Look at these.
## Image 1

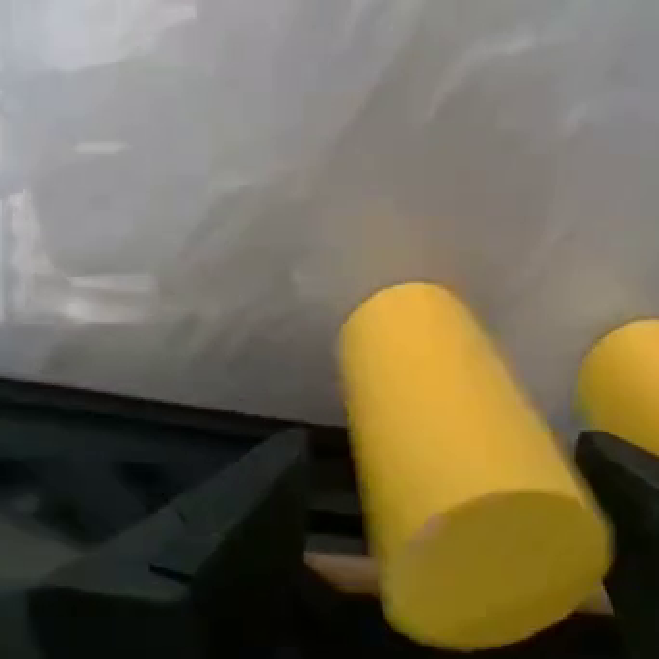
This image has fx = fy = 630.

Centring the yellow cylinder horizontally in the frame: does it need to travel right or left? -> left
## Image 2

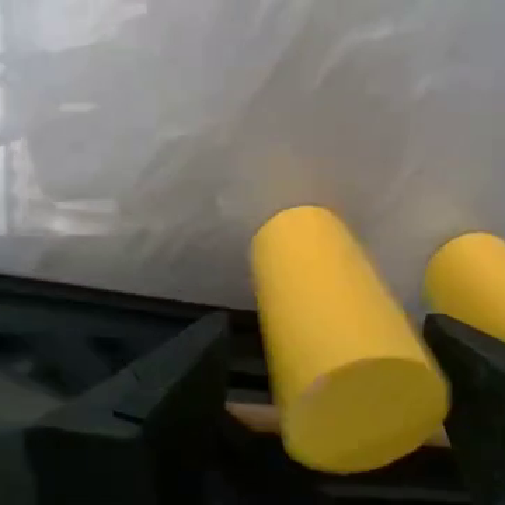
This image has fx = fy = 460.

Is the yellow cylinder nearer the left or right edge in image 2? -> right
